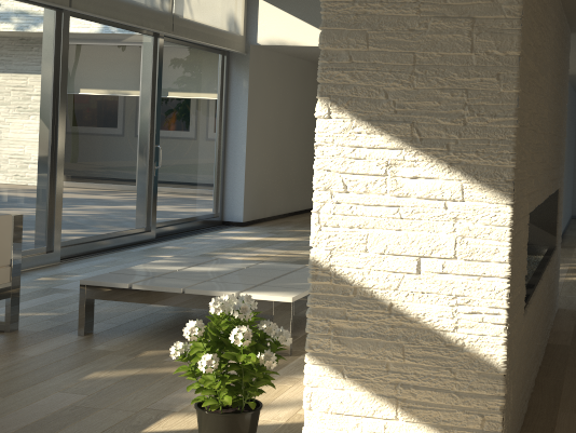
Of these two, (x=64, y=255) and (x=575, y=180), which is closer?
(x=64, y=255)

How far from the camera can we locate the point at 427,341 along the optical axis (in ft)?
10.6

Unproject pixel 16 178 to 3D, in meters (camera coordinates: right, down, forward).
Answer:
(-2.05, -0.30, 7.56)

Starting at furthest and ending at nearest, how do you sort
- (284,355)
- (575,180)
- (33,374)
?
(575,180) → (284,355) → (33,374)

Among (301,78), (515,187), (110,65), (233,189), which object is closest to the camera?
(515,187)

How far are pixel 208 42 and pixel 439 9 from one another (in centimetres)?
762

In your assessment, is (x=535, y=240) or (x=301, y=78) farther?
(x=301, y=78)

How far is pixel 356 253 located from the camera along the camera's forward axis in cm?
328

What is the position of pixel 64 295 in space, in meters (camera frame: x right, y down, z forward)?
(-1.49, 0.52, 6.68)

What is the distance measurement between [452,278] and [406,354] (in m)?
0.31

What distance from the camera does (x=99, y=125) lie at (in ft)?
28.9

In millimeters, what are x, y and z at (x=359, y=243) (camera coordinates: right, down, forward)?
(245, 92, 3271)

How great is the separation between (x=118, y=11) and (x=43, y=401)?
5193 millimetres

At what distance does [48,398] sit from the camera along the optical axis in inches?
165

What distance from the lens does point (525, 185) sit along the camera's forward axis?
11.4 feet

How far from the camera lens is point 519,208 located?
324cm

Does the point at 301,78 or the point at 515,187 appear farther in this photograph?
the point at 301,78

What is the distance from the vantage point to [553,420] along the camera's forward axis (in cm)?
399

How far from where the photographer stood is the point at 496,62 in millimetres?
3081

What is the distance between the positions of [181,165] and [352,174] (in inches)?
298

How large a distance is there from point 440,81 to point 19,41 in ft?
16.6

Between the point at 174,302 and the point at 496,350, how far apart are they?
246 cm

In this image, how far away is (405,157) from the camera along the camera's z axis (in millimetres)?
3206
